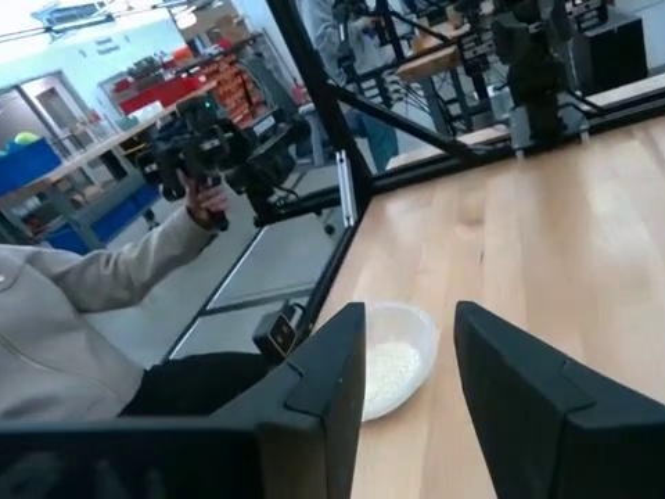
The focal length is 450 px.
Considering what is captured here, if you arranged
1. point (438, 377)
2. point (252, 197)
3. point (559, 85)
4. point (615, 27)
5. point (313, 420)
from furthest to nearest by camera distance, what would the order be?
1. point (615, 27)
2. point (252, 197)
3. point (559, 85)
4. point (438, 377)
5. point (313, 420)

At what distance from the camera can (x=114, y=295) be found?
3.052 ft

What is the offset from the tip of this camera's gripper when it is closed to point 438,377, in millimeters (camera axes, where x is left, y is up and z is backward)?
(-86, -111, -335)

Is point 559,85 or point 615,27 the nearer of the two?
point 559,85

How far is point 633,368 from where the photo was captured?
349 mm

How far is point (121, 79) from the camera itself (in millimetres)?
4436

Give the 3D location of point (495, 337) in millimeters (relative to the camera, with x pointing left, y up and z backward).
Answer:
(-30, -16, -81)

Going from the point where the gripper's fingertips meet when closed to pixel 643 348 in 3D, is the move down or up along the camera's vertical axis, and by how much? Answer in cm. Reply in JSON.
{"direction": "down", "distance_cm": 6.7}

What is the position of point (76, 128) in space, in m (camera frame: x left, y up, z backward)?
(2.043, 0.976, -3.785)

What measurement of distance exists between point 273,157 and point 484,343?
3.413 ft

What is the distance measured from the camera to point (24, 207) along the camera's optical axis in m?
3.202

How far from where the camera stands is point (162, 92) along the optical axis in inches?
176.61

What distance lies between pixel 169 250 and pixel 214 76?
13.667ft

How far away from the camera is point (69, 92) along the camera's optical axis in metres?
4.332

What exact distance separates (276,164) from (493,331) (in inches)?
40.52

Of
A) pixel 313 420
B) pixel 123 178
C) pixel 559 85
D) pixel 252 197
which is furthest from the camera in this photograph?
pixel 123 178

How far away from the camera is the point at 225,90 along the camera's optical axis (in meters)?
4.637

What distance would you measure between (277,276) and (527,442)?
110.59 inches

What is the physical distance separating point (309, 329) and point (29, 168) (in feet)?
10.046

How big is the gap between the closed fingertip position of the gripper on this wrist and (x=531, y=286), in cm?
43.2

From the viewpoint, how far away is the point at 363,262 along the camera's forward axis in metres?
0.708

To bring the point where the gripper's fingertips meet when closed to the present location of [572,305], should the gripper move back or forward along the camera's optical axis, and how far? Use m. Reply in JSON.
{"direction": "forward", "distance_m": 0.329}

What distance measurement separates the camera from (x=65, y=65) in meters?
4.465

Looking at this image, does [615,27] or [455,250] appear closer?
[455,250]

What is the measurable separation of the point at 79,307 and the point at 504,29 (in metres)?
0.898

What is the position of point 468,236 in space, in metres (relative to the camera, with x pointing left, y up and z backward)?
(-0.199, 0.019, -0.633)

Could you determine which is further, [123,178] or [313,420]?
[123,178]
